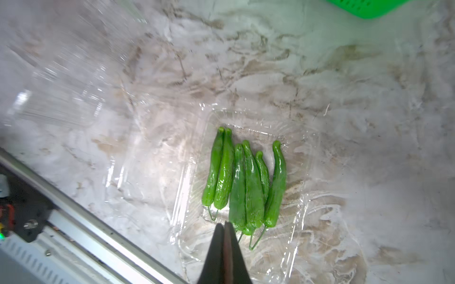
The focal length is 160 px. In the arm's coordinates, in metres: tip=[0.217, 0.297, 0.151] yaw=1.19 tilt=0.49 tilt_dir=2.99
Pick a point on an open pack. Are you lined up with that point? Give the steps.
Open pack: at (302, 157)
Where the gripper would land: (235, 185)
Offset right in the picture ≈ 0.092 m
Offset up in the picture ≈ 0.032 m
Picture right, in the arm's axes = (cos(yaw), sin(yaw)) = (cos(1.19), sin(1.19)) = (0.372, 0.928)
Picture up, in the arm's axes = (-sin(yaw), cos(yaw)) = (-0.928, 0.372)
Move = offset right * picture right + offset up * picture up = 0.092 * (0.372, 0.928) + 0.032 * (-0.928, 0.372) = (0.005, 0.097) m
New position = tip + move = (0.217, 0.297) + (0.005, 0.097) = (0.222, 0.394) m
Distance to move = sqrt(0.005^2 + 0.097^2) = 0.097 m
Lined up (within 0.02 m)? 0.097 >= 0.02, so no
